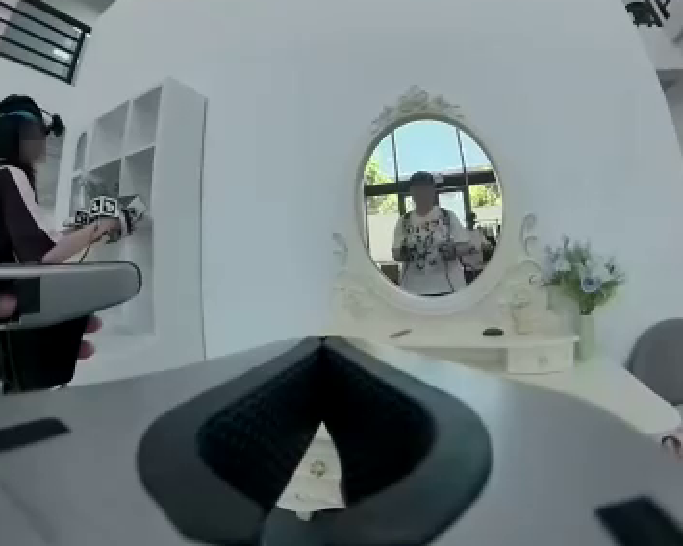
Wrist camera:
does point (312, 68) sit further than 160cm away from the lens
Answer:
No.
does point (158, 227) sit further than 140cm away from the lens
Answer:
No.
does point (197, 20) sit further than 50cm away from the lens
Answer:
Yes.
does point (179, 68) sit further than 70cm away from the lens
Answer:
Yes.
does point (276, 145) sit further than 140cm away from the lens
Answer:
No.
does point (162, 220) sit further than 47cm away from the lens
Answer:
Yes.
